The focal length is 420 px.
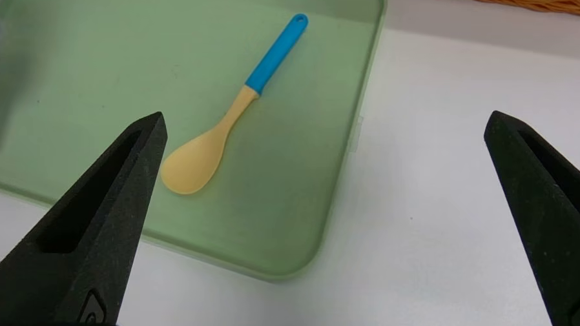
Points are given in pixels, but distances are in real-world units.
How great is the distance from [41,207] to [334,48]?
0.933 feet

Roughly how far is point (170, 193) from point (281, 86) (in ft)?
0.42

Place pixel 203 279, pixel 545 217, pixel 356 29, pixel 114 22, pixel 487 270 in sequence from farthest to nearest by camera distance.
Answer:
pixel 114 22
pixel 356 29
pixel 203 279
pixel 487 270
pixel 545 217

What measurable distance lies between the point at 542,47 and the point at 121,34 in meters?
0.37

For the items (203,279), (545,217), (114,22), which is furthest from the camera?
(114,22)

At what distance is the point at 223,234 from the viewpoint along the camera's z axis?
323 mm

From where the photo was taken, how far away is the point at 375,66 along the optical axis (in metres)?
0.35

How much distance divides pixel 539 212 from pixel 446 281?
0.729ft

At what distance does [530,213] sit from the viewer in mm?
93

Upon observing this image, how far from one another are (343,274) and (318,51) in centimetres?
18.4

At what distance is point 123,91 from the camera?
37.4cm

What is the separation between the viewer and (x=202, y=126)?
1.155 feet

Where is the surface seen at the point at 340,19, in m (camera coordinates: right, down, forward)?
(0.044, -0.127, 0.363)

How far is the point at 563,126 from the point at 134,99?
1.146ft

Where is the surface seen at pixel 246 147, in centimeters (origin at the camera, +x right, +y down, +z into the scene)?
(-3.6, -1.3, 34.1)

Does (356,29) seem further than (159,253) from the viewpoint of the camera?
Yes

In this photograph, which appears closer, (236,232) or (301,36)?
(236,232)

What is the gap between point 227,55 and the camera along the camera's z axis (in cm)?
36.9

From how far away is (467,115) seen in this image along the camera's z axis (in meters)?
0.32

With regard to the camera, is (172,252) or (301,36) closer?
(172,252)

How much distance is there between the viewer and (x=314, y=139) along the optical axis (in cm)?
33.4

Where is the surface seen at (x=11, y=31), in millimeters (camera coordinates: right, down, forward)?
(-284, -134, 416)

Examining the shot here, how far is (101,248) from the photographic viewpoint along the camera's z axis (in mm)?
79
